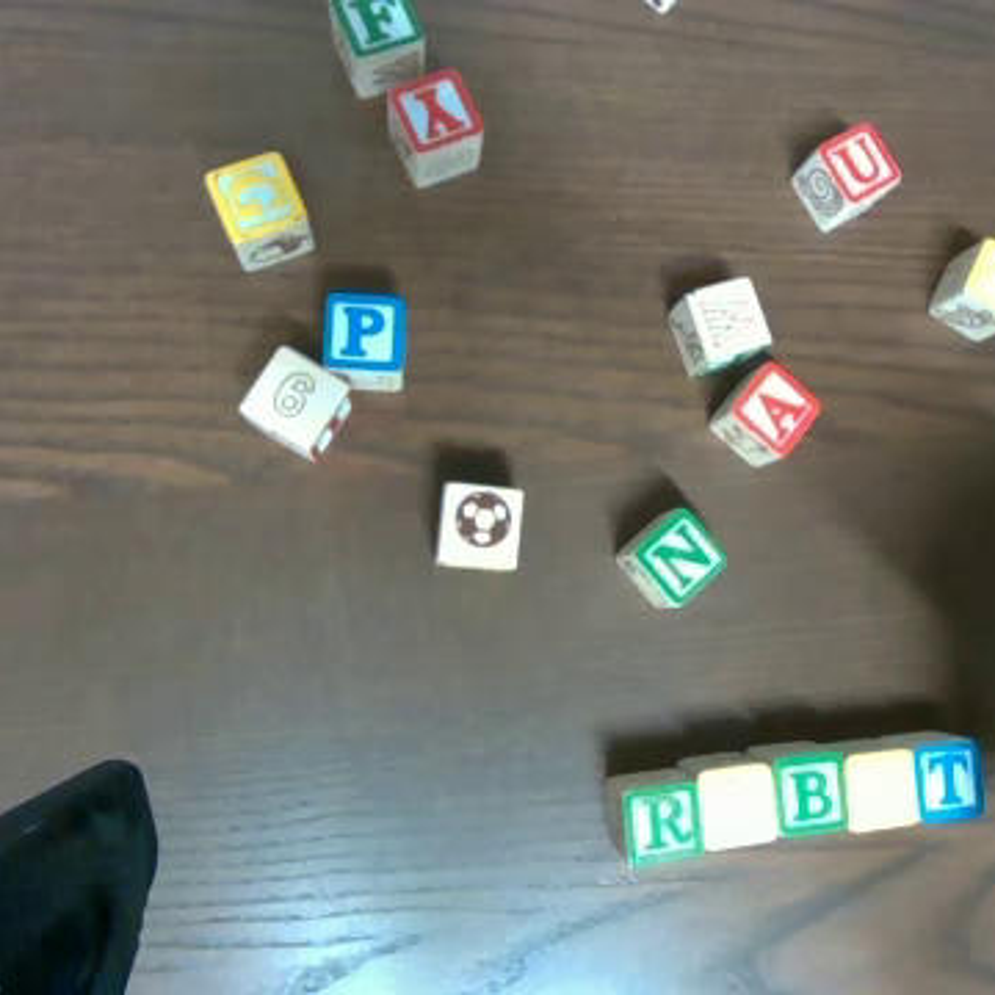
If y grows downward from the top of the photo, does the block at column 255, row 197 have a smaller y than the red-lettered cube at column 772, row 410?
yes
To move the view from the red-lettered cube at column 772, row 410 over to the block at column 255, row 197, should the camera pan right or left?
left
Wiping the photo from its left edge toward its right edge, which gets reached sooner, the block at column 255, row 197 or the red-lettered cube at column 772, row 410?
the block
